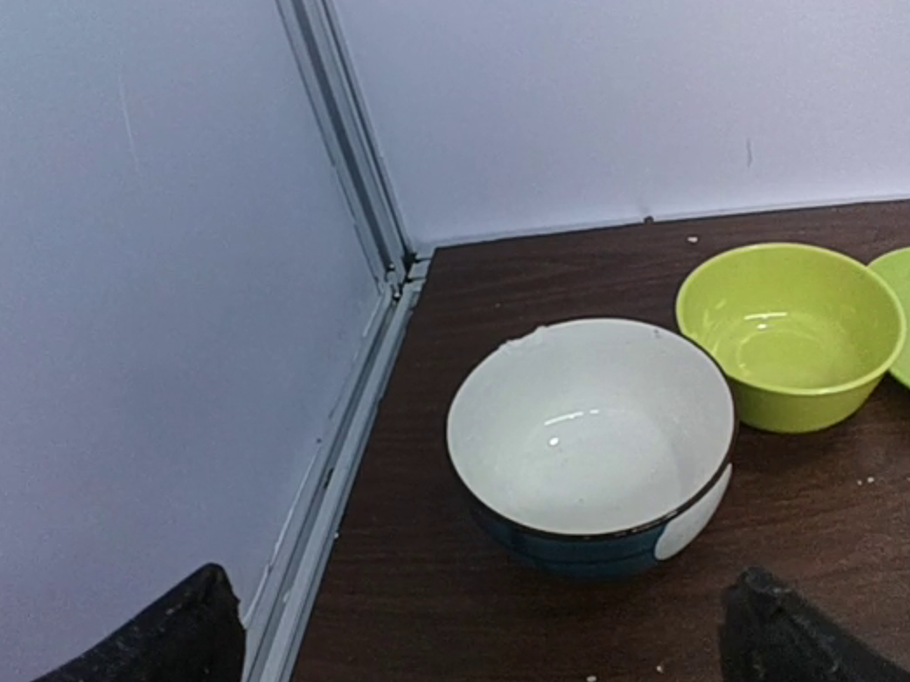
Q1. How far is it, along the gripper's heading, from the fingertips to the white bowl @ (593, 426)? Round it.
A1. about 6 in

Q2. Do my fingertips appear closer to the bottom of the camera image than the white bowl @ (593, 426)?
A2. yes

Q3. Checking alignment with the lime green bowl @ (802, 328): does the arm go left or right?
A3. right

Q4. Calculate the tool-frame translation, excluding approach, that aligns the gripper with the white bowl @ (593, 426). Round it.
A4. 2 in to the right and 3 in down

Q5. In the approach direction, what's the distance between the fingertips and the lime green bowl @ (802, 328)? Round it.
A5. about 8 in

